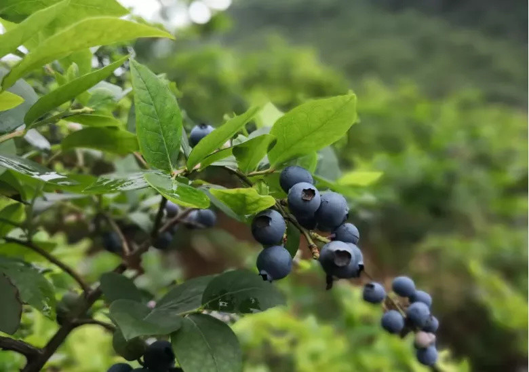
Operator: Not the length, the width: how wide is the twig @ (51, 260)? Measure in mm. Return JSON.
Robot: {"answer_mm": 3}
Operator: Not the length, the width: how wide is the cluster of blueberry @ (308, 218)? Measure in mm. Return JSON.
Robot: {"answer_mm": 45}
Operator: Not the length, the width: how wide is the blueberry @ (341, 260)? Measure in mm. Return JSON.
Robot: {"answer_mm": 14}
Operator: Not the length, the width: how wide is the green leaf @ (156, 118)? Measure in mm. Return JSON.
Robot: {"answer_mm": 18}
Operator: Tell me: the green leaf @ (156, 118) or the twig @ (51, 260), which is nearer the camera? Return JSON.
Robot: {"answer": "green leaf"}
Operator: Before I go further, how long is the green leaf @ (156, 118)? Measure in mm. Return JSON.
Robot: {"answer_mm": 44}
